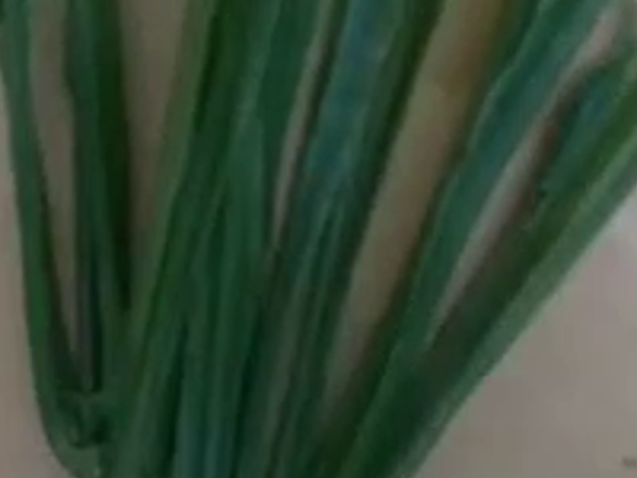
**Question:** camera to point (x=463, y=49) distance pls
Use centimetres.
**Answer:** That's 10.2 cm.

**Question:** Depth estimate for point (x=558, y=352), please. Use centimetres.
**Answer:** 11.1 cm, roughly.

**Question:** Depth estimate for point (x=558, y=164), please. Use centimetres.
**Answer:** 10.6 cm, roughly.

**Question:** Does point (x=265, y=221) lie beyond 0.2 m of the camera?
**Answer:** No

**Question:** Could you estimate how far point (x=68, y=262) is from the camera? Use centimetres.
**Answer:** Looks like 9.6 cm.

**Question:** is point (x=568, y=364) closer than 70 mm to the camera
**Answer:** No

